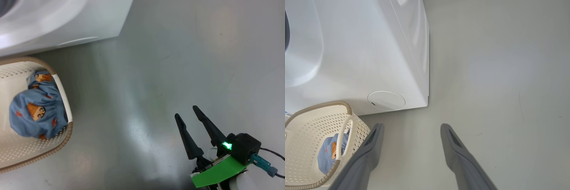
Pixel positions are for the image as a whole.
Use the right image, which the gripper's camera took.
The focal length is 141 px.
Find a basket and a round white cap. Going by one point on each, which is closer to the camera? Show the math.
Basket: pixel (297, 144), depth: about 47.6 cm
Round white cap: pixel (386, 100), depth: about 41.6 cm
Depths: 41.6 < 47.6
Closer to the camera: round white cap
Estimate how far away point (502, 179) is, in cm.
28.8
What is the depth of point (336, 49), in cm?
26.4
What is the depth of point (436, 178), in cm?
33.6
